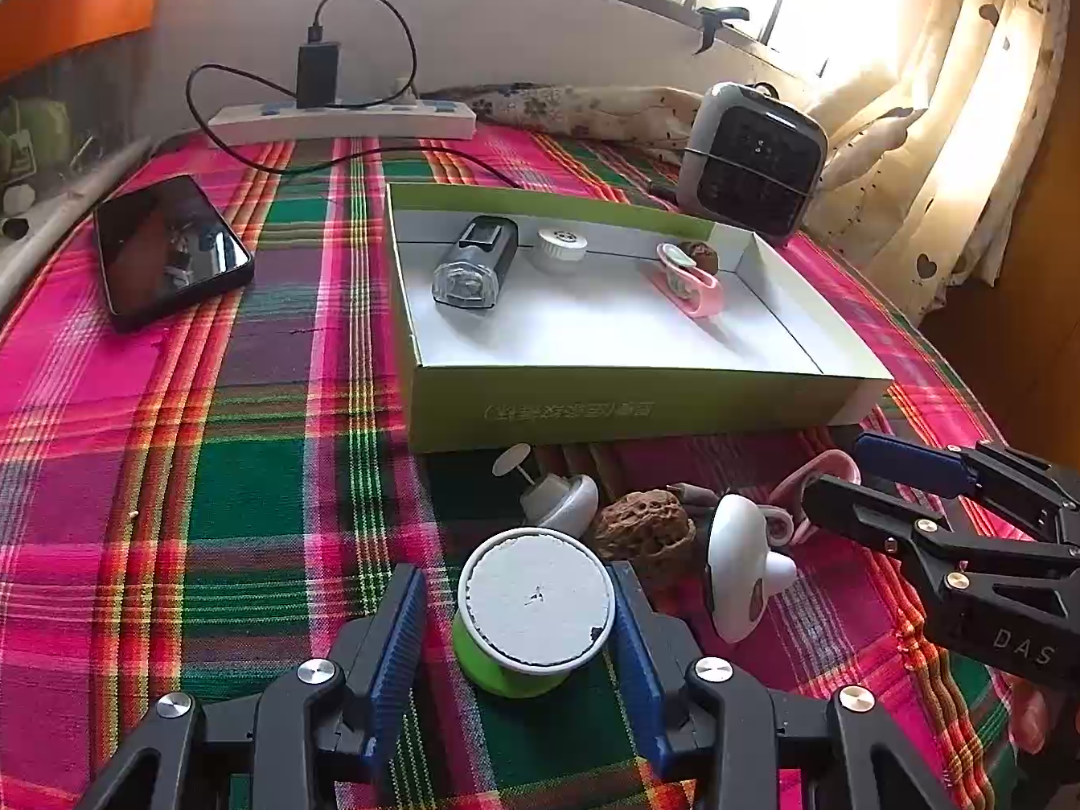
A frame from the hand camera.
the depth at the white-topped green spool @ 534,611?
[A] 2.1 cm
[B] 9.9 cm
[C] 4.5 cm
B
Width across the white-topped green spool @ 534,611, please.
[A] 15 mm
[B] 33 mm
B
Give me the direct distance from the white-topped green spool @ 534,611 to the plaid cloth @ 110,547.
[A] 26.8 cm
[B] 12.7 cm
B
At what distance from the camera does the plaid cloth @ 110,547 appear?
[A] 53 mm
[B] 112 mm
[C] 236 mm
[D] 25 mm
B
